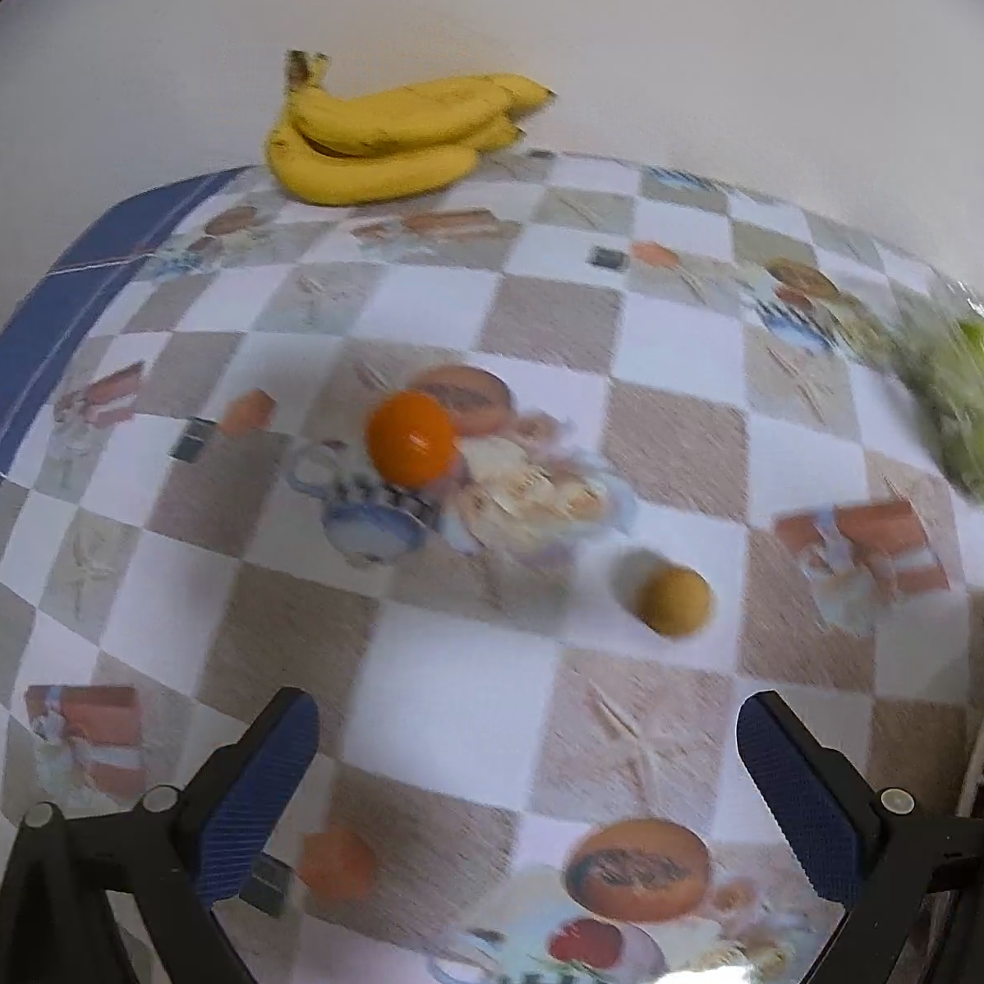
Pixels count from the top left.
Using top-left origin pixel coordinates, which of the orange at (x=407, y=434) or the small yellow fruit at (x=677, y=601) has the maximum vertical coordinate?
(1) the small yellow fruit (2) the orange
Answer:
1
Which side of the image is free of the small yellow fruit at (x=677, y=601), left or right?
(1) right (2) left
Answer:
2
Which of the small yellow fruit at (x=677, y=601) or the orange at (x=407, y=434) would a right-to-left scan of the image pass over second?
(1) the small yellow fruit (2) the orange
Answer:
2
